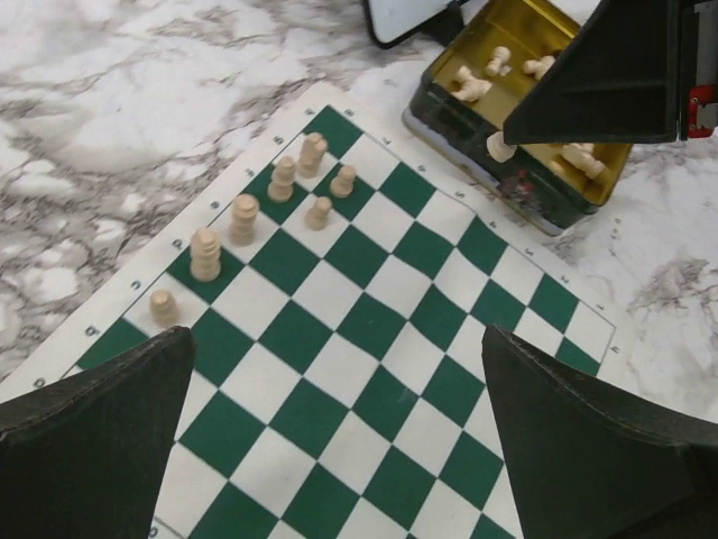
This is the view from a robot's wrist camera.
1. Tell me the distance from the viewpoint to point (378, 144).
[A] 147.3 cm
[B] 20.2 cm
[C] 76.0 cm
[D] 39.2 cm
[D] 39.2 cm
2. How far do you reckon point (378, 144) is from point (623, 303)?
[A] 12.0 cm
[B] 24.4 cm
[B] 24.4 cm
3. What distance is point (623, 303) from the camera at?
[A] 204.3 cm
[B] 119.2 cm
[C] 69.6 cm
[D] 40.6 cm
[D] 40.6 cm
